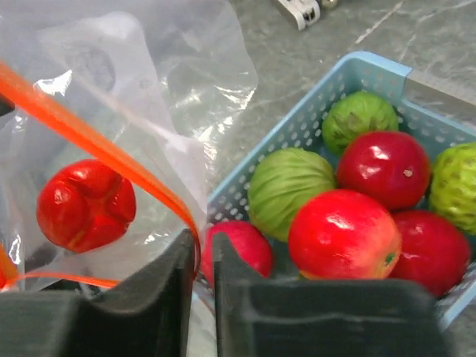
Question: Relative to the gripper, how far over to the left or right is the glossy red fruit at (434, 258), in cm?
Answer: About 17.0 centimeters right.

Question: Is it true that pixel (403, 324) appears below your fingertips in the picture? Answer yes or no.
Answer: Yes.

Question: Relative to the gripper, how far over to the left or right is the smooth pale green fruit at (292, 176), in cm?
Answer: About 6.9 centimeters right.

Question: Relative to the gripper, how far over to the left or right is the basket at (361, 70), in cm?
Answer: About 15.0 centimeters right.

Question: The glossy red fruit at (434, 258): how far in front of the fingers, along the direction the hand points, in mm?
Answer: That'd be 38 millimeters.

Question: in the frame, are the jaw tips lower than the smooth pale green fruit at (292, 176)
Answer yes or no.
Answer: Yes.

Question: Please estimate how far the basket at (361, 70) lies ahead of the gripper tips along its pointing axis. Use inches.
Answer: 9.0 inches ahead.

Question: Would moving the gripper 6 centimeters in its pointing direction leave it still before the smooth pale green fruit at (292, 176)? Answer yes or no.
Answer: yes

